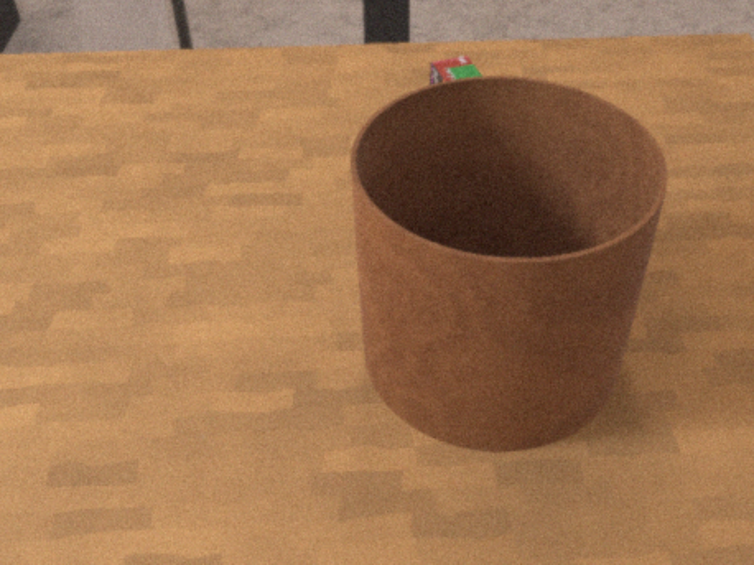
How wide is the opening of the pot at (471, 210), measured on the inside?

12 cm.

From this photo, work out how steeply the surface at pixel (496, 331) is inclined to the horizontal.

89°.

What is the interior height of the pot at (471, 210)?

11 cm.

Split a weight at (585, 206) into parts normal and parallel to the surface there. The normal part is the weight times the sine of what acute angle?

1°.

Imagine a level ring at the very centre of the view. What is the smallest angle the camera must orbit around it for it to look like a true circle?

46°.

